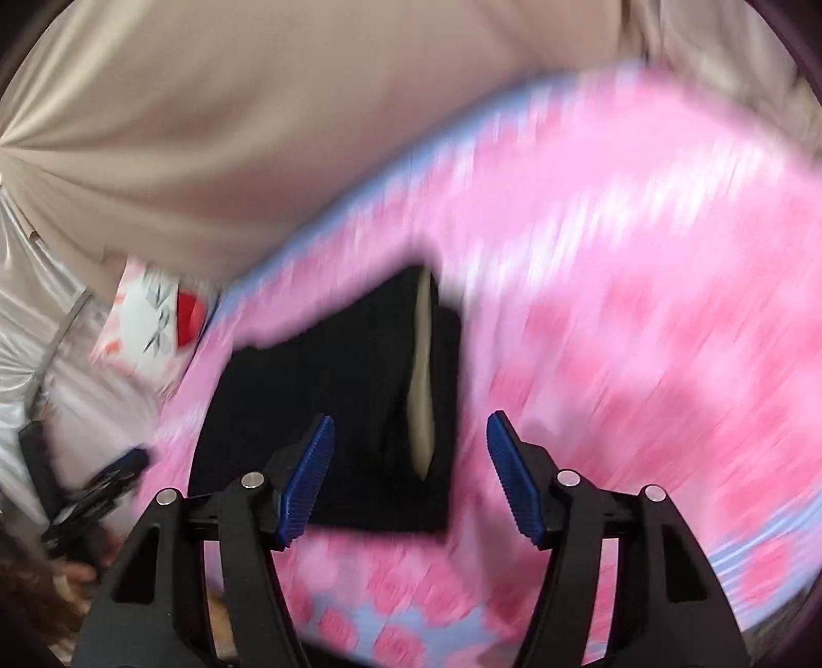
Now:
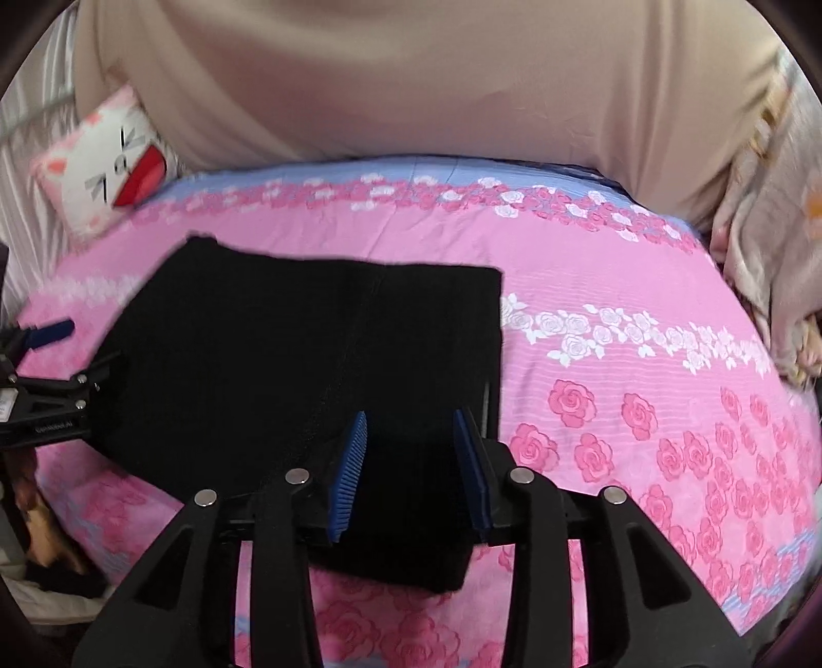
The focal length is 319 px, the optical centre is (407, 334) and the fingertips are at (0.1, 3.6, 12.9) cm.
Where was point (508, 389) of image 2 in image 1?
[482, 344]
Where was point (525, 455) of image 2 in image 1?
[507, 397]
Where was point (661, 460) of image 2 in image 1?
[672, 338]
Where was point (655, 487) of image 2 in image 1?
[670, 373]
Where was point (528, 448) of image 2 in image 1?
[509, 389]
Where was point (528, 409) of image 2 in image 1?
[503, 354]
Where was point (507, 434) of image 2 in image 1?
[484, 386]
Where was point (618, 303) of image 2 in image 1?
[580, 200]
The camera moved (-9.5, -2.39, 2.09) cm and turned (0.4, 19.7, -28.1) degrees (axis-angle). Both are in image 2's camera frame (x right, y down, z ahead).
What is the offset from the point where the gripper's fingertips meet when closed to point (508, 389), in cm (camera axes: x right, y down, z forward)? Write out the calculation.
Same point in image 1: (482, 344)
Lens distortion: small
Without the rotation = (482, 344) rotated by (-0.4, -19.7, 28.1) degrees = (361, 353)
Disparity in x = 361 - 508 = -147 px
Pixels from centre = 361 - 407 = -46 px
Depth = (focal length · move right - pixels from centre · move ahead) / disparity = (319 · (-9.5) - (-46) · 2.09) / (-147) = (-3030.5 - (-96.14)) / (-147) = -2934.36 / (-147) = 20.0 cm
Right of the camera ≈ 6.6 cm
Down from the camera ≈ 3.6 cm
From the fingertips = (right, down, depth) - fingertips = (6.6, 3.6, 20.0) - (0.1, 3.6, 12.9) = (6.5, 0.0, 7.1) cm
Would the fingertips close on that exact spot? no
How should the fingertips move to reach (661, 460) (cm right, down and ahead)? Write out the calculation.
Same point in image 1: (672, 338)
Lens distortion: too large to triangulate
Depth ≈ 15.0 cm
Right of the camera ≈ 17.0 cm
Down from the camera ≈ 8.4 cm
From the fingertips = (right, down, depth) - fingertips = (17.0, 8.4, 15.0) - (0.1, 3.6, 12.9) = (16.9, 4.8, 2.1) cm
Would the fingertips close on that exact spot? no
